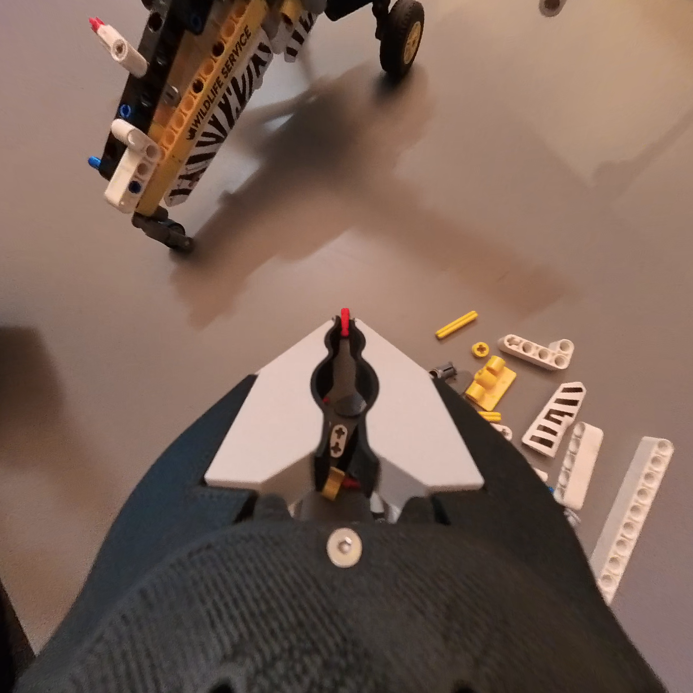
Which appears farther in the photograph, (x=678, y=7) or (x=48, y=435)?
(x=678, y=7)

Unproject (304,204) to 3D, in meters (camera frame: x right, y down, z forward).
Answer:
(-0.025, -0.083, 0.170)

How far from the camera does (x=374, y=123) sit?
0.178 metres

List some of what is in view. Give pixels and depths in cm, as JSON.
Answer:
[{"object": "bench", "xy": [375, 225], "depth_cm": 16.6}, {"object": "model", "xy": [195, 108], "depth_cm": 12.2}]

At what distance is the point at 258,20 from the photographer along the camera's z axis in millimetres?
119

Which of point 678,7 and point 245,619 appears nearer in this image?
point 245,619

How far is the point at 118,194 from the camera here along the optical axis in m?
0.118

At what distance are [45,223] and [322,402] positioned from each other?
0.199 meters

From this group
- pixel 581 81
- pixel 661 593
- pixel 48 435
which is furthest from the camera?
pixel 581 81

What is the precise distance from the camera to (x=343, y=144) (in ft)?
0.579

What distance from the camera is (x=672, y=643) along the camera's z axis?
12.4cm

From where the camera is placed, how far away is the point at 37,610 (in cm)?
13.7

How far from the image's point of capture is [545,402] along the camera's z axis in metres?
0.145

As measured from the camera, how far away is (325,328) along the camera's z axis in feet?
0.399

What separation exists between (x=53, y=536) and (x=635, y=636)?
0.271 m

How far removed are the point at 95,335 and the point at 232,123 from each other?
0.133 meters

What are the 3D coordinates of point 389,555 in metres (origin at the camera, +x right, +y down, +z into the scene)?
(0.007, 0.035, 0.049)

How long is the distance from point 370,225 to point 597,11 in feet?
0.677
